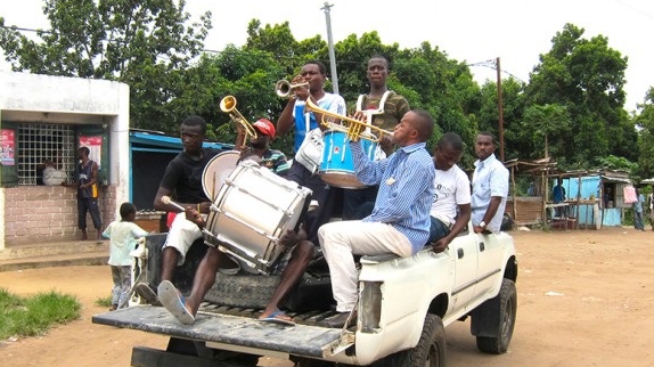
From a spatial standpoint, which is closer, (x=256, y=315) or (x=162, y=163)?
(x=256, y=315)

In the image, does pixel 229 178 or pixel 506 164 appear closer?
pixel 229 178

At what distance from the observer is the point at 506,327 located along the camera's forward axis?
6502 mm

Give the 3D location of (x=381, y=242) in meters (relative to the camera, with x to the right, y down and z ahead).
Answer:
(0.32, 0.34, 3.99)

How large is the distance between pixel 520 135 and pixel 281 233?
27.2 metres

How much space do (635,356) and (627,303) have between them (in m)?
3.26

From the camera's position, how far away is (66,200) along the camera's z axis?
1297 centimetres

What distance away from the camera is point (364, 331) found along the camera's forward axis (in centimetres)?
355

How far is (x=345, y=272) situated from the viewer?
155 inches

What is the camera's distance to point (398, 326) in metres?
3.76

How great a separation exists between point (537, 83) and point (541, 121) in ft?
11.3

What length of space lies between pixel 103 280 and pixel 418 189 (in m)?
7.61

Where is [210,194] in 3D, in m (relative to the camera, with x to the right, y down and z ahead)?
(-0.78, 0.07, 4.59)

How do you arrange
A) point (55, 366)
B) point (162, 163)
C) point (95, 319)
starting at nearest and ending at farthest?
1. point (95, 319)
2. point (55, 366)
3. point (162, 163)

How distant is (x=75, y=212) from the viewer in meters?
13.1

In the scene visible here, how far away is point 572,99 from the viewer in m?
30.7

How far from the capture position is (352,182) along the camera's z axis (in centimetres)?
474

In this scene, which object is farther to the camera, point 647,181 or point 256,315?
point 647,181

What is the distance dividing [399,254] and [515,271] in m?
3.38

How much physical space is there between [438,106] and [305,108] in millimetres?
17780

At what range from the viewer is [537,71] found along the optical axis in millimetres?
31862

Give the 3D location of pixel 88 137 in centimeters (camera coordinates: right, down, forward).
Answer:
(-458, -89, 1318)

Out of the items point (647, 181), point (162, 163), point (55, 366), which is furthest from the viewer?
point (647, 181)
